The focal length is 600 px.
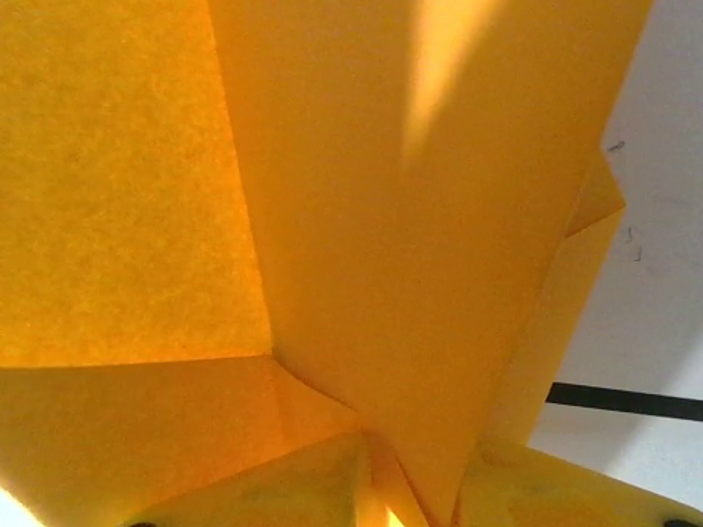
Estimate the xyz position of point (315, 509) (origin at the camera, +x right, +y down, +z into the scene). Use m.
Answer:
(-0.004, 0.028, 0.069)

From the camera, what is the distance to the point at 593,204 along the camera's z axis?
8.4cm

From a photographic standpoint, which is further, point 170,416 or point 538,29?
point 170,416

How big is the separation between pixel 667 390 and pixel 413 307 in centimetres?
4.7

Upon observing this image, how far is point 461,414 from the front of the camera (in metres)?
0.08

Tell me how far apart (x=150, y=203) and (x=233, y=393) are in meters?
0.03

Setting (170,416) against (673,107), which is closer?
(673,107)

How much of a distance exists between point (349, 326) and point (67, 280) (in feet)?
0.16

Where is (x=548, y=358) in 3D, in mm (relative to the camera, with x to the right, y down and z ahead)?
(31, 15, 93)

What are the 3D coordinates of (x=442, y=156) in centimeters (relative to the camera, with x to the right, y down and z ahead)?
(1.2, -1.4, 7.6)

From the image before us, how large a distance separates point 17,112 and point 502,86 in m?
0.07

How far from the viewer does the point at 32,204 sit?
95 millimetres

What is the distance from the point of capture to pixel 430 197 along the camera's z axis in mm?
78

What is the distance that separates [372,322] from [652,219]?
0.145 feet

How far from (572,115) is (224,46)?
0.05 meters

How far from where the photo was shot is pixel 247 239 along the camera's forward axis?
0.09m

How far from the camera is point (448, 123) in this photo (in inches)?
2.95

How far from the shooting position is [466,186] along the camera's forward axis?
0.252 feet

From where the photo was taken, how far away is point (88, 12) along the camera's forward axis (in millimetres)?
81

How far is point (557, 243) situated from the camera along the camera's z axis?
0.260 feet
